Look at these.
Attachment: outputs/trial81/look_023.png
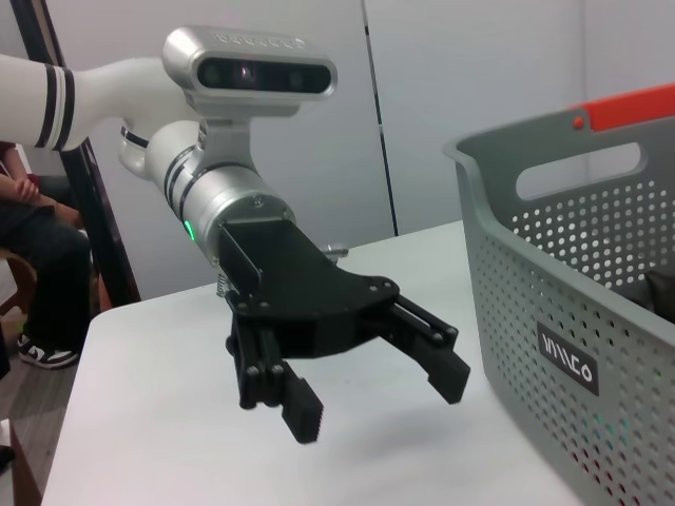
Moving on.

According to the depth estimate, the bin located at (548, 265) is thirty-four centimetres from the camera.
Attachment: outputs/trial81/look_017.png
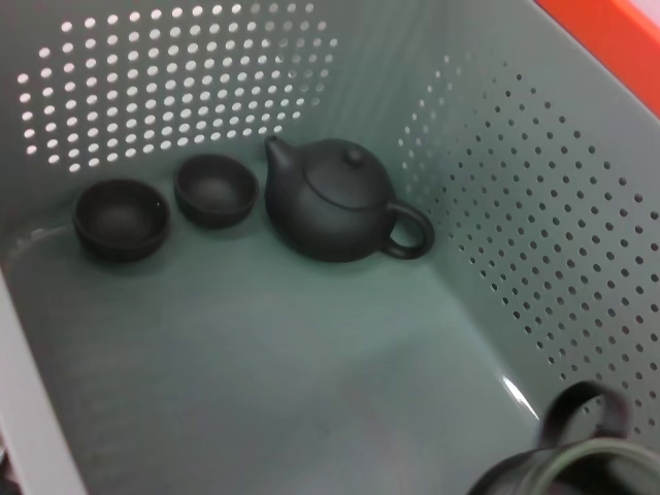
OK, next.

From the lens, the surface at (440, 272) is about forty centimetres away.
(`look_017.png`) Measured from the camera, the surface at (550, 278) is thirty-three centimetres away.
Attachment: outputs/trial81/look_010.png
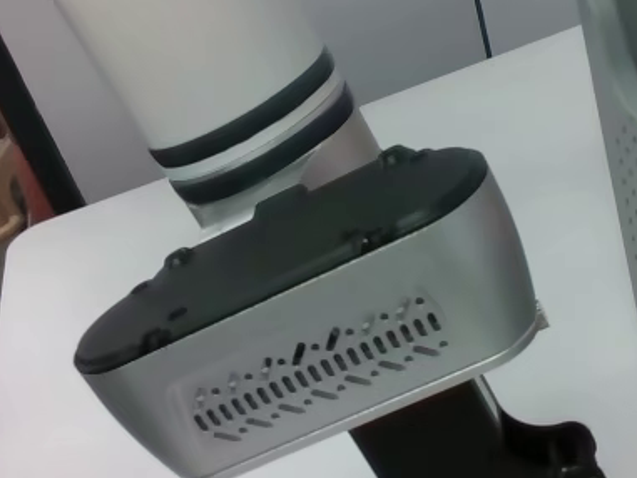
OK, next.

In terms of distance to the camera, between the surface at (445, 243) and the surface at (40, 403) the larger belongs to the surface at (40, 403).
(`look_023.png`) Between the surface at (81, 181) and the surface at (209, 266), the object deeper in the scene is the surface at (81, 181).
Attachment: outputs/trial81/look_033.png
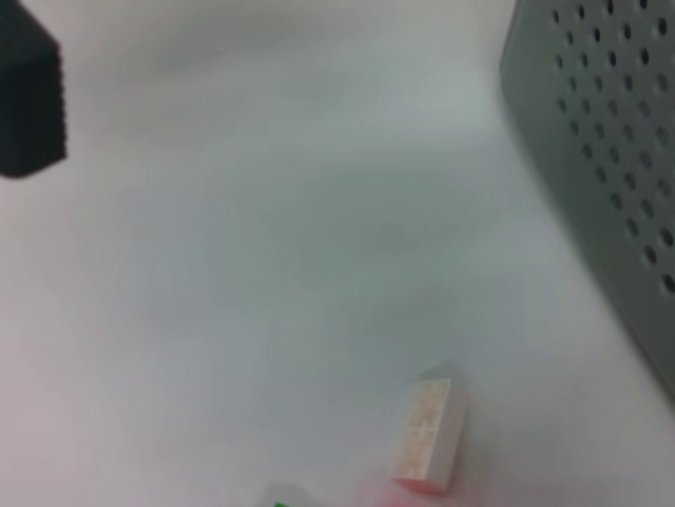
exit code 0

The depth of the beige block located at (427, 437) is nineteen centimetres.
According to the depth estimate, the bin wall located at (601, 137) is twenty centimetres from the camera.
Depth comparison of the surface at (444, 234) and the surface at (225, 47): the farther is the surface at (225, 47).
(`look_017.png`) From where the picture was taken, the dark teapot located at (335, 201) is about thirty-six centimetres away.
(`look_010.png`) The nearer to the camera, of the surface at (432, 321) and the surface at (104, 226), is the surface at (432, 321).
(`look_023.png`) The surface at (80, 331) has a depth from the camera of two hundred twenty-nine centimetres.
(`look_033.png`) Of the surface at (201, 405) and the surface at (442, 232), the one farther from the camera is the surface at (442, 232).
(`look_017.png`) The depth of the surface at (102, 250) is thirty-three centimetres.
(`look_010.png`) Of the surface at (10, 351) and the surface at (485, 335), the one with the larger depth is the surface at (10, 351).
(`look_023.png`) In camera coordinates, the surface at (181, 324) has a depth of seventy-one centimetres.
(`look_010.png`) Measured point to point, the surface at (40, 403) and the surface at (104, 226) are nineteen centimetres apart.
